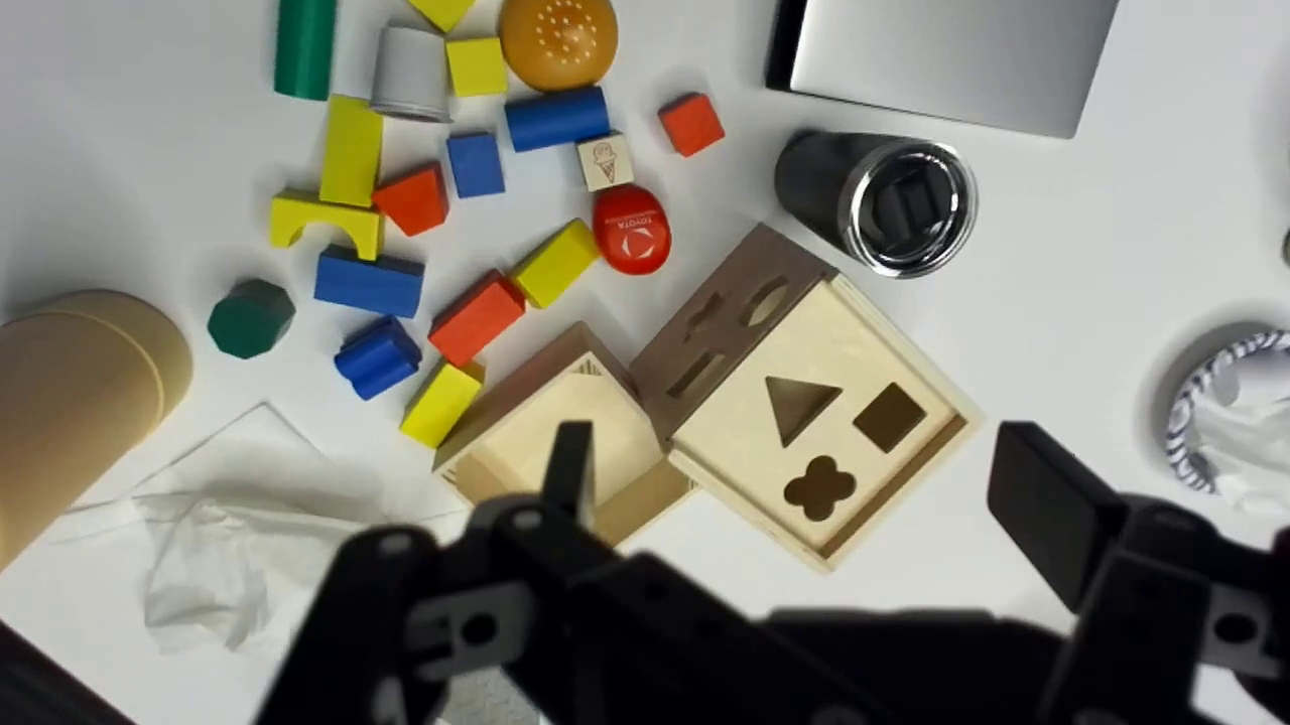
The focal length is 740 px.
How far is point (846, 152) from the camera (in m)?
0.407
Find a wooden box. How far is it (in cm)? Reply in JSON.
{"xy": [808, 414], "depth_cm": 44.3}
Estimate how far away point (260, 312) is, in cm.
44.1
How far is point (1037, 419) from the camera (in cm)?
62.5
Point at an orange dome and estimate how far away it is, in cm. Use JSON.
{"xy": [557, 33], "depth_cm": 43.2}
